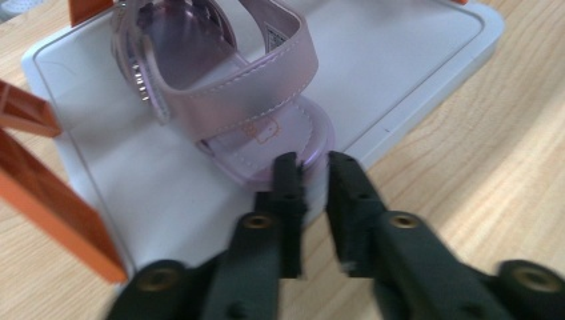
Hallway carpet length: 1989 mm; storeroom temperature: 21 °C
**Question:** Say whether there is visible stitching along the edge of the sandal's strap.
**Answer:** Yes, a line of stitching runs along the strap's edge.

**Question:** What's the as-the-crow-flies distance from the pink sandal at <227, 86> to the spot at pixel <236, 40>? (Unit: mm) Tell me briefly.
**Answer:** Around 127 mm.

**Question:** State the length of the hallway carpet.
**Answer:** The hallway carpet is 1989 mm long.

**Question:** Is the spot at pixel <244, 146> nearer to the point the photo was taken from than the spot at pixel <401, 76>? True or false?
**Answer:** true

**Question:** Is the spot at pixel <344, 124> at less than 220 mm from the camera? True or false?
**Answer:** true

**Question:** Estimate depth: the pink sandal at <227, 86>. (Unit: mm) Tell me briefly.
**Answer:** Looks like 84 mm.

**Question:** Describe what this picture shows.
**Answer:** A dark two-fingered gripper reaches toward a pale pink sandal on a light grey rack shelf with orange supports, which sits on a wooden surface.

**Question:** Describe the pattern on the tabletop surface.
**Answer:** light wood grain

